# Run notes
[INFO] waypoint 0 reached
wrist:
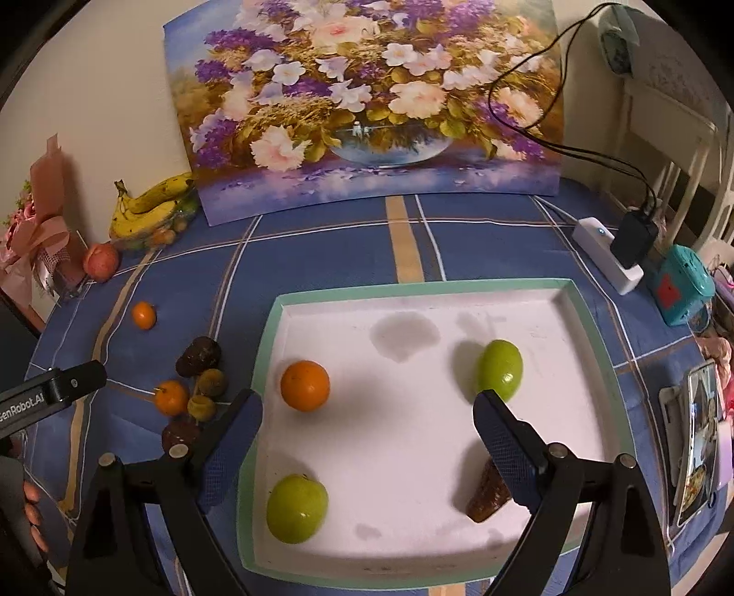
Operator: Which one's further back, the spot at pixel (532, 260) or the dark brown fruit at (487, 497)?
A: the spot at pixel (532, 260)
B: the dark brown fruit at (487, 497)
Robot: A: the spot at pixel (532, 260)
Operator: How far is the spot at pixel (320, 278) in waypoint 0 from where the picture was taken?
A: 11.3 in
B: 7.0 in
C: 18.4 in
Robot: A: 11.3 in
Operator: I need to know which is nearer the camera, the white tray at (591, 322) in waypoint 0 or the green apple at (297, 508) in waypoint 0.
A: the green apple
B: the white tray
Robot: A: the green apple
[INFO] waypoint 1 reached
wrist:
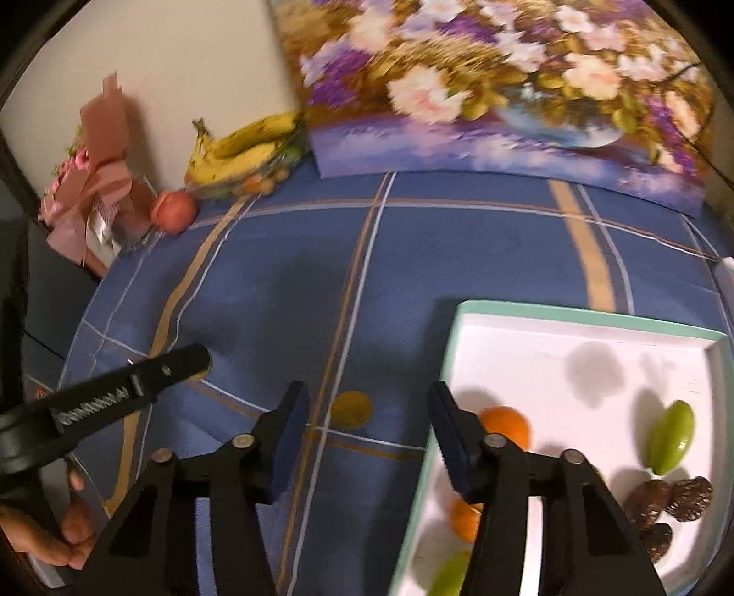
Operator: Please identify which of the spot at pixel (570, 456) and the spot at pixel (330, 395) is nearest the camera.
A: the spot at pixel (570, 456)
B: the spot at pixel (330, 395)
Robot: A: the spot at pixel (570, 456)
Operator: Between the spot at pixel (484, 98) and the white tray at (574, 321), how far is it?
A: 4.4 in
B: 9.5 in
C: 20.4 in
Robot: B: 9.5 in
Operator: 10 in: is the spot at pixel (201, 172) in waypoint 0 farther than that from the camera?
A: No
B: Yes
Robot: B: Yes
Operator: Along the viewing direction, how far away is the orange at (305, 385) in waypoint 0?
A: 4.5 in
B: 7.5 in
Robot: B: 7.5 in
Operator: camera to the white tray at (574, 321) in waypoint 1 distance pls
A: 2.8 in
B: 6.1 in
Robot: B: 6.1 in
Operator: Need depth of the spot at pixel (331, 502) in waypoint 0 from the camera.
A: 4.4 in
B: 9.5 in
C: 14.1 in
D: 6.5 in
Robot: D: 6.5 in
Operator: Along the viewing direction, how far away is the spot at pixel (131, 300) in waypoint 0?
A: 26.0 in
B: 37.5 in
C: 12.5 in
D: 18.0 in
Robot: C: 12.5 in
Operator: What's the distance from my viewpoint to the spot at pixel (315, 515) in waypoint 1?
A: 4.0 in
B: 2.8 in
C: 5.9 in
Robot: C: 5.9 in
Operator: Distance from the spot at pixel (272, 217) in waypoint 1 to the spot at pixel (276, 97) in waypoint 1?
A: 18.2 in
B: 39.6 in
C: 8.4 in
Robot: C: 8.4 in
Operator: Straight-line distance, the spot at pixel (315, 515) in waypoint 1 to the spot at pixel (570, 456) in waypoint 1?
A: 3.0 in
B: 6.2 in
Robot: B: 6.2 in
